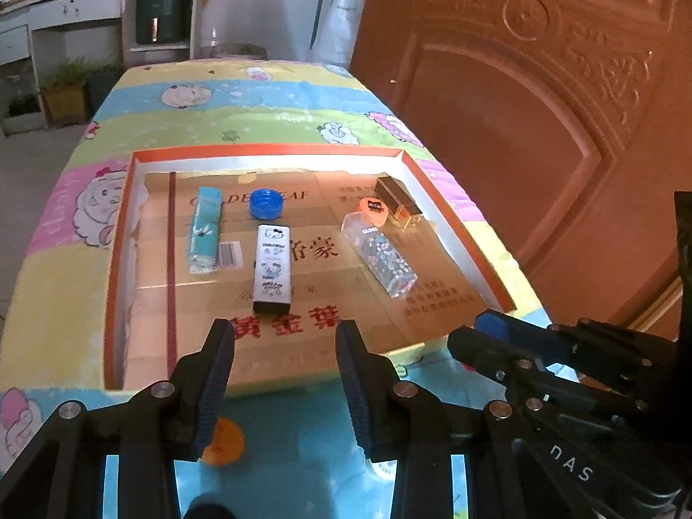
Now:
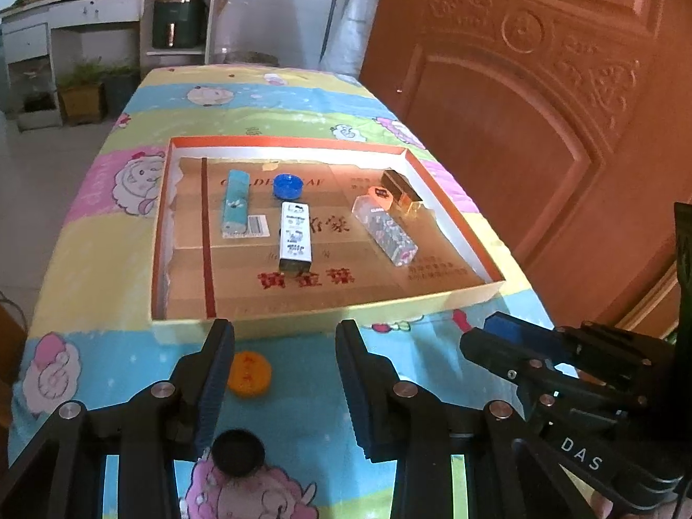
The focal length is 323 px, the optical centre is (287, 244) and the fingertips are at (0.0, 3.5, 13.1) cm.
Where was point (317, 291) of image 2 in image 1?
[297, 339]
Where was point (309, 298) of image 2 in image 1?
[288, 350]
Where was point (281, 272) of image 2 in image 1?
[255, 316]
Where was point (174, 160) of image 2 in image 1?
[138, 178]
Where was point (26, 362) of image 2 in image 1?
out of view
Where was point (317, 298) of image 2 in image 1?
[296, 349]
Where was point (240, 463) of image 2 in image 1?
out of view
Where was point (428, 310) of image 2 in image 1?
[427, 351]
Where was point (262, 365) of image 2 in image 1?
[234, 433]
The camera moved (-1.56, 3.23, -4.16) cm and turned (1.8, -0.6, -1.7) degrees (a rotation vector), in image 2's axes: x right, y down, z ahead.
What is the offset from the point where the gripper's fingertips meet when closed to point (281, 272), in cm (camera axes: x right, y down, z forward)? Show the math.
Same point in image 1: (255, 316)
Lens distortion: small
Without the rotation = (255, 316) rotated by (-1.8, 0.6, 1.7) degrees = (256, 326)
Shift in y = 326 − 272 = 54 px
Pixels from centre = 326 − 244 = 82 px
Depth = (focal length × move down − pixels from centre × move ahead) ÷ shift = (323 × 3.23 − 82 × (-4.16)) ÷ 54 = (1043.29 − (-341.12)) ÷ 54 = 1384.41 ÷ 54 = 25.6 cm
Right of the camera = (x − centre x) × depth ÷ focal length = (281 − 287) × 25.6 ÷ 323 = -0.5 cm
Down from the camera = (y − centre y) × depth ÷ focal length = (272 − 244) × 25.6 ÷ 323 = 2.2 cm
From the fingertips = (right, down, depth) − fingertips = (-0.5, 2.2, 25.6) − (0.0, 3.5, 13.1) = (-0.5, -1.3, 12.5) cm
Would closing now pinch that exact spot? no
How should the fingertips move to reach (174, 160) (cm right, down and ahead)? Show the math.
Same point in image 1: (138, 178)
Lens distortion: too large to triangulate
Depth ≈ 33.2 cm
Right of the camera ≈ -12.5 cm
Down from the camera ≈ -9.2 cm
From the fingertips = (right, down, depth) − fingertips = (-12.5, -9.2, 33.2) − (0.0, 3.5, 13.1) = (-12.5, -12.7, 20.1) cm
Would closing now pinch that exact spot? no
